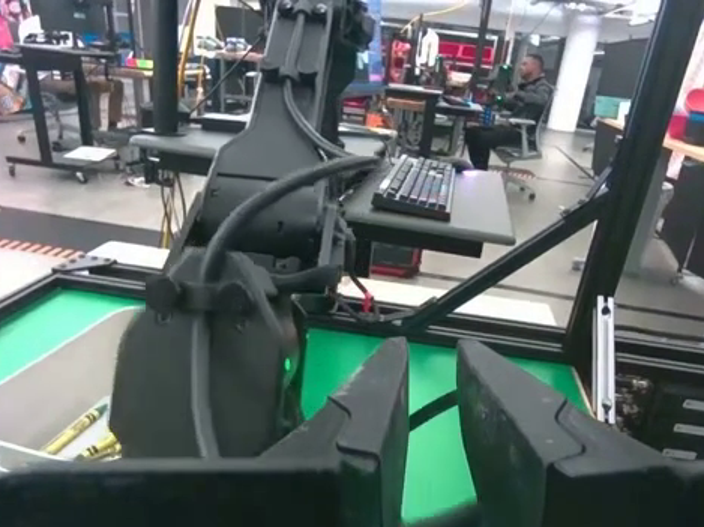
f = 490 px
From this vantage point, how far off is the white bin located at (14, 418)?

388 millimeters

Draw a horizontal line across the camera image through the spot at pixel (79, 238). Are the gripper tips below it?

yes

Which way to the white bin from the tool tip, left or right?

left

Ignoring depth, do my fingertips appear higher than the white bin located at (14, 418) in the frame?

yes

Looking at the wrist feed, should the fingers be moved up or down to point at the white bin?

down

